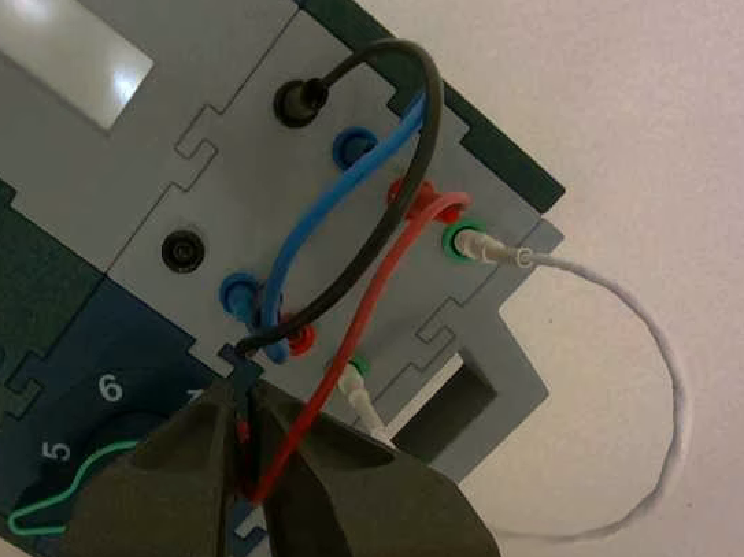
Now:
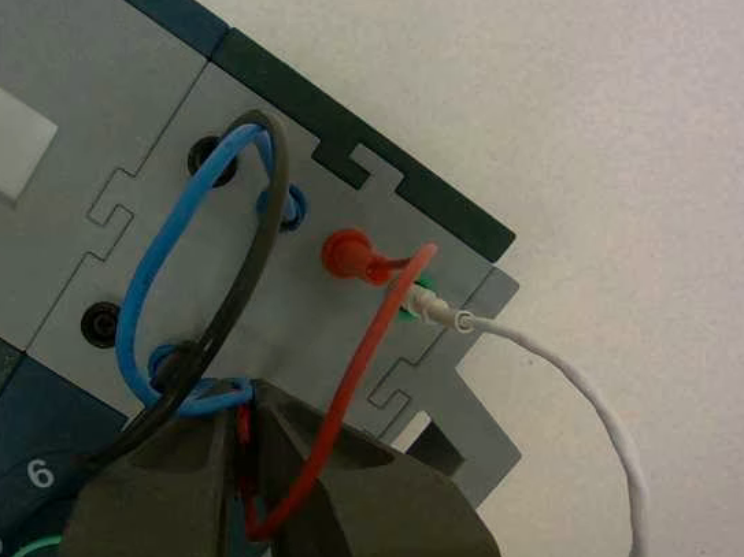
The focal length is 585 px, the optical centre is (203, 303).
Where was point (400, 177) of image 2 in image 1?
[466, 129]
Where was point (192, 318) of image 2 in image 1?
[263, 250]
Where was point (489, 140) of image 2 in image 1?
[533, 106]
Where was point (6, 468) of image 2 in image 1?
[78, 381]
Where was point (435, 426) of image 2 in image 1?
[471, 363]
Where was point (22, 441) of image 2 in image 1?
[96, 357]
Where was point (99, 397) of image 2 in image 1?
[171, 319]
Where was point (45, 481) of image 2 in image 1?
[114, 395]
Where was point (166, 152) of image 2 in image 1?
[253, 93]
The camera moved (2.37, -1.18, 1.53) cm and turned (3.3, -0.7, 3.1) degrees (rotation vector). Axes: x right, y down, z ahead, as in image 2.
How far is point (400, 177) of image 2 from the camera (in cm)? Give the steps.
Match in image 1: (466, 129)
Lens distortion: small
Corrected for the turn = (466, 129) rotated by (-3.3, 0.7, -3.1) degrees = (462, 150)
Shift in x = 462 - 400 = 62 px
Pixels from centre = 462 - 203 = 259 px
Depth = (focal length · move right - pixels from centre · move ahead) / shift = (585 · 2.37 - 259 · 1.53) / 62 = (1386.45 - 396.27) / 62 = 990.18 / 62 = 16.0 cm
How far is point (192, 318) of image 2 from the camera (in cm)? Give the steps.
Match in image 1: (263, 250)
Lens distortion: small
Corrected for the turn = (263, 250) rotated by (-3.3, 0.7, -3.1) degrees = (268, 280)
Shift in x = 268 - 192 = 76 px
Pixels from centre = 268 - 203 = 65 px
Depth = (focal length · move right - pixels from centre · move ahead) / shift = (585 · 2.37 - 65 · 1.53) / 76 = (1386.45 - 99.45) / 76 = 1287 / 76 = 16.9 cm
